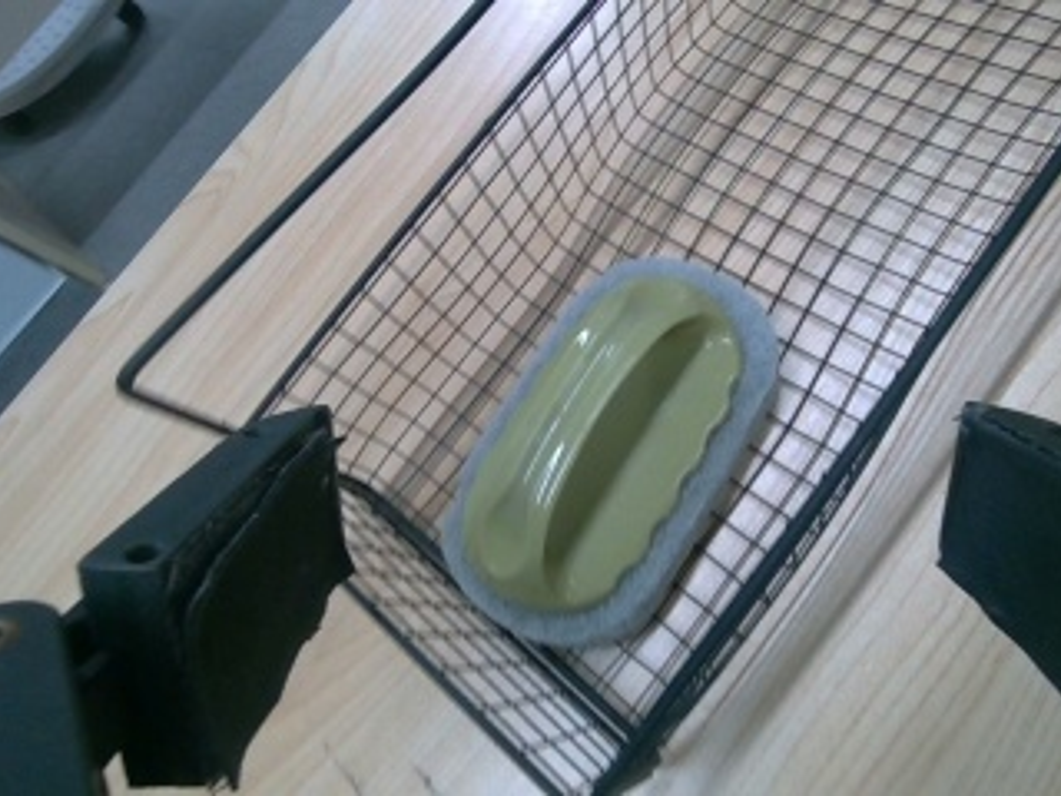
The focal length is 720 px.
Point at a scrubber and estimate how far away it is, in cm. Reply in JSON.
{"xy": [608, 449], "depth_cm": 21.6}
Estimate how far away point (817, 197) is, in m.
0.27
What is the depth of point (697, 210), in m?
0.28
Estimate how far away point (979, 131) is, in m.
0.26
